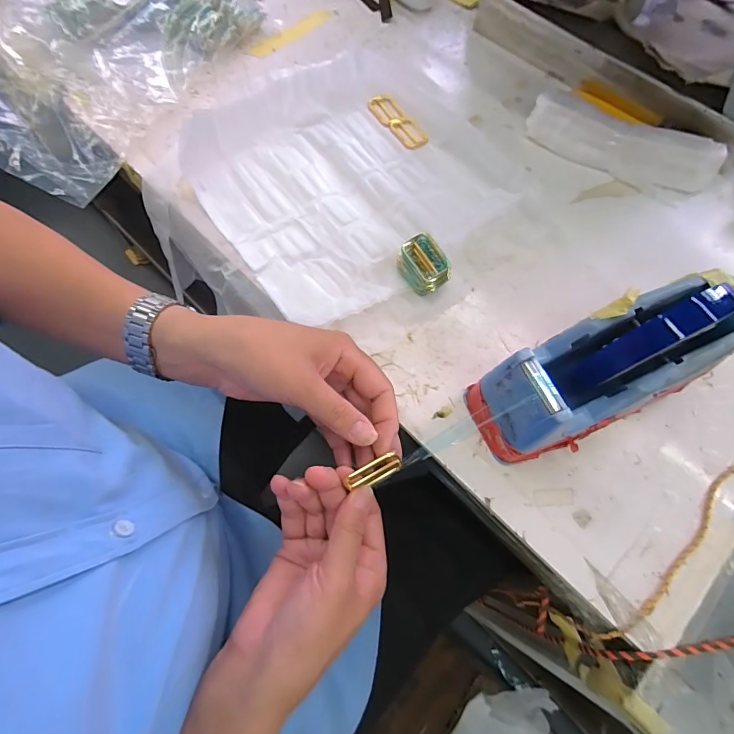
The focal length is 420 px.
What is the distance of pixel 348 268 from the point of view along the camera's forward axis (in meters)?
0.401

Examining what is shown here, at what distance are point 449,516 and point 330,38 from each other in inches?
24.29

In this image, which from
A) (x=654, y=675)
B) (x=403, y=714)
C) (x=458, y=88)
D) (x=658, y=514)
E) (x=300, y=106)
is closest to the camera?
(x=654, y=675)

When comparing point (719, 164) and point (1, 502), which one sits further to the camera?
point (719, 164)

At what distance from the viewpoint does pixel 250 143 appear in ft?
1.506

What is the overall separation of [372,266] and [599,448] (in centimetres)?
25.8

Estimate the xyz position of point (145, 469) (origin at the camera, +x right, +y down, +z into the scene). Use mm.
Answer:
(-149, 69, 280)

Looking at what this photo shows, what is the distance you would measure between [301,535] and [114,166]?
44.1 cm

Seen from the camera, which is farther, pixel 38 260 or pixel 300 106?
pixel 300 106

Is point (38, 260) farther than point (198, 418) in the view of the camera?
No

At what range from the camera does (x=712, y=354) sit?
296mm

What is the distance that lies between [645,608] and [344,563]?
0.228 m

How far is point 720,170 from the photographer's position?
0.475m

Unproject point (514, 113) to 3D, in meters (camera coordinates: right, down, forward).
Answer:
(0.180, -0.311, 0.510)

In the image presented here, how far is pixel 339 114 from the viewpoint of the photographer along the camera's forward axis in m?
0.479

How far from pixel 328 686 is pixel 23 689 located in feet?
0.836

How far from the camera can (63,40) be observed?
1.438ft

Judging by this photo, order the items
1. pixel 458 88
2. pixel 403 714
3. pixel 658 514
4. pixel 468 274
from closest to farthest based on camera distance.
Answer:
pixel 658 514, pixel 468 274, pixel 458 88, pixel 403 714

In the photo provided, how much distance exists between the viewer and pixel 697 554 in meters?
0.321

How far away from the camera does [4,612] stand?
0.178 metres

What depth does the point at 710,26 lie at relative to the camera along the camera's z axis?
0.559 metres

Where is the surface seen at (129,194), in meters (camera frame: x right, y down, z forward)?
(-0.609, -0.441, 1.065)

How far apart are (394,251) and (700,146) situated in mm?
350
